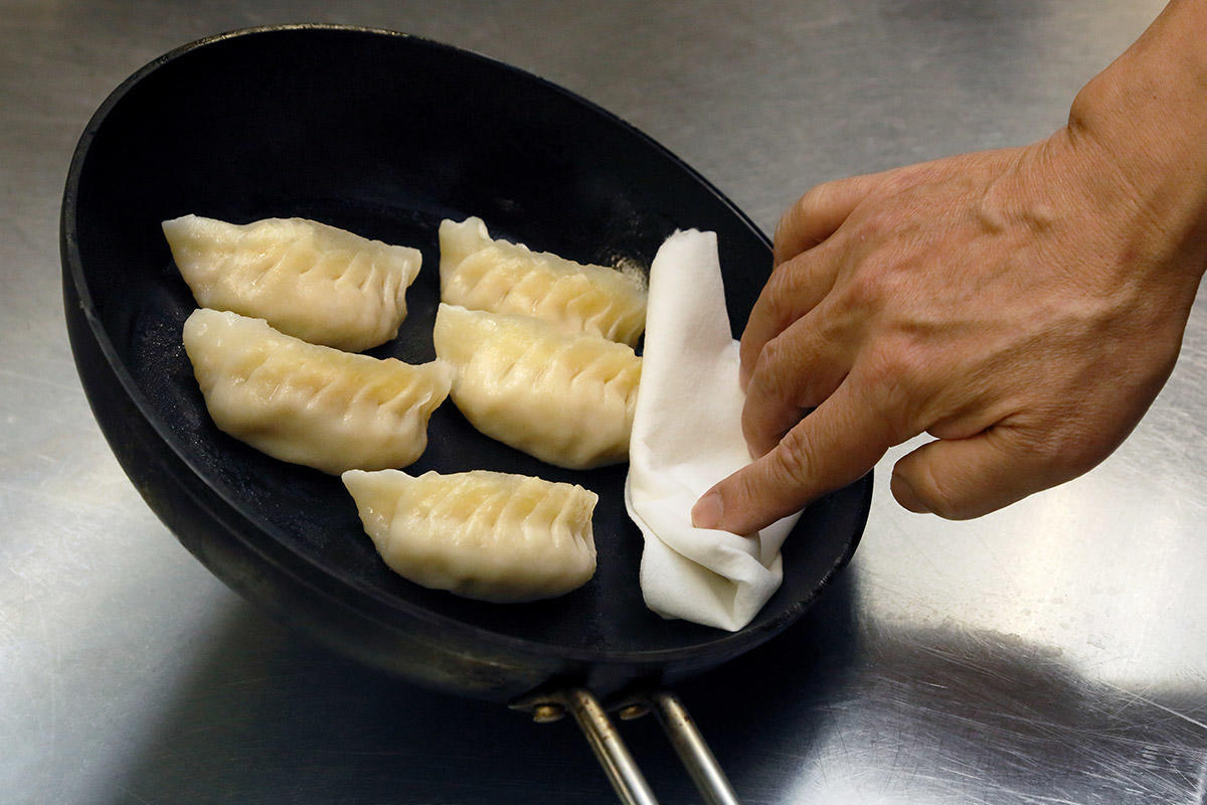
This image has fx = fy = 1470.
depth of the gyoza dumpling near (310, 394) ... 0.482 meters
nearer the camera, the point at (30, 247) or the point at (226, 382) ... the point at (226, 382)
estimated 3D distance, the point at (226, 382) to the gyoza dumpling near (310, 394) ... 0.031 meters
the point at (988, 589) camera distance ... 0.533 meters
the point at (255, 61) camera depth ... 0.521 meters
